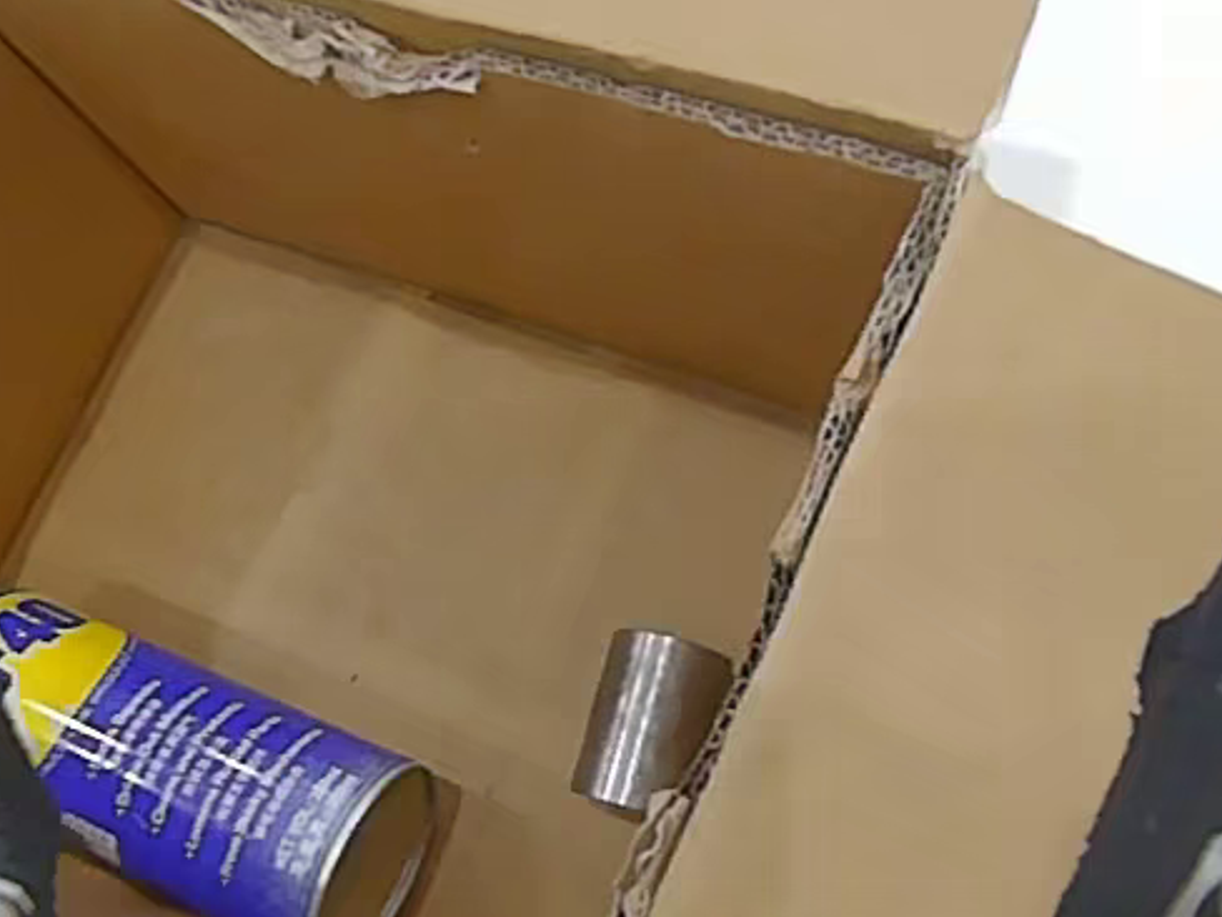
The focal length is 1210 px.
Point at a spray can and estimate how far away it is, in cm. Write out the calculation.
Position in the image: (219, 795)
Edges: (127, 875), (217, 674)
Apparent span = √((217 - 127)² + (875 - 674)²) = 220 px
Physical span ≈ 6.1 cm
Distance from the camera = focal length · physical span / apparent span = 1210 · 6.1 / 220 = 33.5 cm
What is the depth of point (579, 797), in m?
0.377
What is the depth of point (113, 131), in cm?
40.7
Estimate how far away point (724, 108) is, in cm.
25.9
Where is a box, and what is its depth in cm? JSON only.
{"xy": [374, 199], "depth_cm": 37.0}
